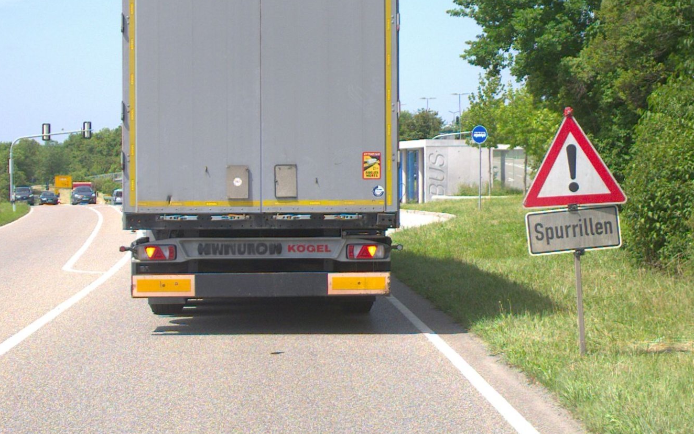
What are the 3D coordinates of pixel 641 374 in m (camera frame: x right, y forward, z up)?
(2.02, 12.42, -1.08)

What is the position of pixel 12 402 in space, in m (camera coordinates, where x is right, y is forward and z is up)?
(-2.19, 11.73, -1.21)

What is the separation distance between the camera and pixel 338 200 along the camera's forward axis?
16.0 meters

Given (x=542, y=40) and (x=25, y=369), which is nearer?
(x=25, y=369)

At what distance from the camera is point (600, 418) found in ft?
35.1

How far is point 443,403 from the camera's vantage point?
38.3 ft

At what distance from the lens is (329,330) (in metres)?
16.9

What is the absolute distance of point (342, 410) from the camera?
1136 cm

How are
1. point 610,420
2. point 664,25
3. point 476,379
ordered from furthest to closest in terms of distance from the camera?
1. point 664,25
2. point 476,379
3. point 610,420

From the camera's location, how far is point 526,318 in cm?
1683

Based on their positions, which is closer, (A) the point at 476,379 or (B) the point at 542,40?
(A) the point at 476,379

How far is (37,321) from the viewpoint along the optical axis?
18.1 meters

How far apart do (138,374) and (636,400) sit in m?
4.01

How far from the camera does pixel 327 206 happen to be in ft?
52.5

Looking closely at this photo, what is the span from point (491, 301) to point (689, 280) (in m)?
2.74

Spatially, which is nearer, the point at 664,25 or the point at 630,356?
the point at 630,356

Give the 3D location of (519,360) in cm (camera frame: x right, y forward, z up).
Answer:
(135, 1414, -112)

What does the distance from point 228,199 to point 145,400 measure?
420 cm

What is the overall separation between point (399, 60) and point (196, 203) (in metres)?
2.18

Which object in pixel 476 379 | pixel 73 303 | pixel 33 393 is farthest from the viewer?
pixel 73 303

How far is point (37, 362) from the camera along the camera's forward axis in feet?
46.2

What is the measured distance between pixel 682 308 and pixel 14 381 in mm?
7253

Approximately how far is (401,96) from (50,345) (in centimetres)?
372
